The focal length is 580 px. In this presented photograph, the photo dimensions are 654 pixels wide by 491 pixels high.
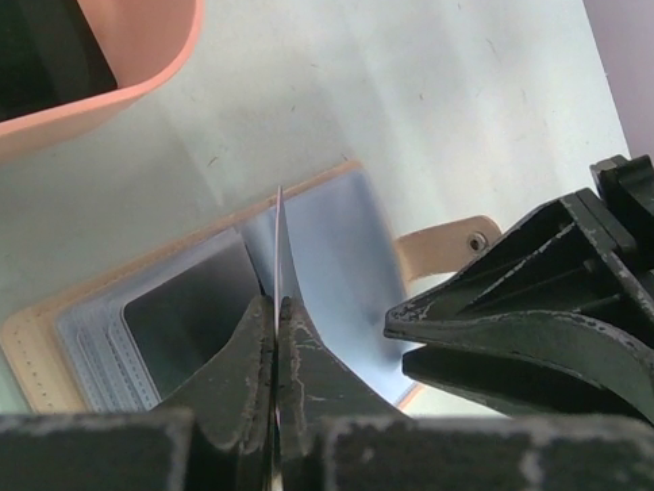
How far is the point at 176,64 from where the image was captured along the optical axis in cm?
14.0

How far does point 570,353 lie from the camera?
159 millimetres

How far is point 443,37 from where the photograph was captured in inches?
12.94

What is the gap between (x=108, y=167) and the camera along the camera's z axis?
0.556 ft

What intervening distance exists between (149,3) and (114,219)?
2.46 inches

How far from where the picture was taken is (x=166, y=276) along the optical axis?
166 millimetres

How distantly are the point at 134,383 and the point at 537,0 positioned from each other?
0.42 metres

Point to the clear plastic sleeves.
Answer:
(174, 314)

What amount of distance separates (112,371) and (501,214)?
256 millimetres

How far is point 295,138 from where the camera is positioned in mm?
230

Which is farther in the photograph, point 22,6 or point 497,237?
point 497,237

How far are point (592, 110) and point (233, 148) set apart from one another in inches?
15.02

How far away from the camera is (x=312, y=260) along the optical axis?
0.21 m

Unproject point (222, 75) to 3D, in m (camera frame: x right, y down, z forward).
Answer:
(-0.038, -0.062, 0.207)

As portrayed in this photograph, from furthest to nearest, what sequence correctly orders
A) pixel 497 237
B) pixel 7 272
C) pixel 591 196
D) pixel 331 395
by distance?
pixel 497 237, pixel 591 196, pixel 7 272, pixel 331 395

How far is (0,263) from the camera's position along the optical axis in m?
0.14

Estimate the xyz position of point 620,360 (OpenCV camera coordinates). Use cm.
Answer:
(6.6, 2.6, 13.6)

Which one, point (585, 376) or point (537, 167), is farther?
point (537, 167)
